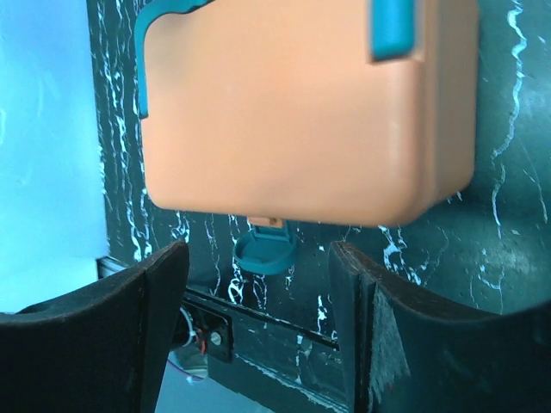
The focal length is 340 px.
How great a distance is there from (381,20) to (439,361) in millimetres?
131

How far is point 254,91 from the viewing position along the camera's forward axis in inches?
7.19

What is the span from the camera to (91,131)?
663 mm

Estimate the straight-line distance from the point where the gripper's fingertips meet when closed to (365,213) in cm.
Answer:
5.1

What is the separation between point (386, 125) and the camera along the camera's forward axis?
0.143 metres

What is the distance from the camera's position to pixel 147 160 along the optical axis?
25.8 cm

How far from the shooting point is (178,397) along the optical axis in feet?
1.915

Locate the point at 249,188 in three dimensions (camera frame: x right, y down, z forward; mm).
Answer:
(-15, -12, 195)

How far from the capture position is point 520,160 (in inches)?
9.35

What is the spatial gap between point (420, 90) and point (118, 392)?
0.149m

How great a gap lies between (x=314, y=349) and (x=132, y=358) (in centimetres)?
32.6

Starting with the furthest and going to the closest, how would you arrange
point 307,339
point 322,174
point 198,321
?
point 198,321 → point 307,339 → point 322,174

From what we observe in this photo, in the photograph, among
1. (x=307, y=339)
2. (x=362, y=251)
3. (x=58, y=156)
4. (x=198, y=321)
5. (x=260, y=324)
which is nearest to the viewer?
(x=362, y=251)

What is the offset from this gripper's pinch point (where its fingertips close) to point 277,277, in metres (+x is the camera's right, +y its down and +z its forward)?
(0.010, 0.063, 0.250)

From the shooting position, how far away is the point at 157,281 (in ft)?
0.348

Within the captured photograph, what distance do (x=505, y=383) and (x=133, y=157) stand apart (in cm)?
61.0

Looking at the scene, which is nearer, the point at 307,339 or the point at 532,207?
the point at 532,207

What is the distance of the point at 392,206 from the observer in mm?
148

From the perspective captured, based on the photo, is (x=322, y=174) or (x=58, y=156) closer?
(x=322, y=174)

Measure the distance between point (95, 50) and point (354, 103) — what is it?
0.646 meters

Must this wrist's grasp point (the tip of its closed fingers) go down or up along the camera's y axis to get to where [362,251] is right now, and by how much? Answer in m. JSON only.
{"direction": "down", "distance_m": 0.023}

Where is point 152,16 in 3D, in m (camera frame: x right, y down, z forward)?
(-0.086, -0.135, 0.234)

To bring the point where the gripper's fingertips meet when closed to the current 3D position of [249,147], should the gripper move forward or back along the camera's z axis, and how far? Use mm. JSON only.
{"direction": "forward", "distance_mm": 41}

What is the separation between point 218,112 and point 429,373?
17.8 centimetres

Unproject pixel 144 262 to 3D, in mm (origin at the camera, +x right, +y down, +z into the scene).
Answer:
(-44, 18, 112)

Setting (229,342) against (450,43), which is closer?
(450,43)

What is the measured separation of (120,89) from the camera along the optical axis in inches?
22.81
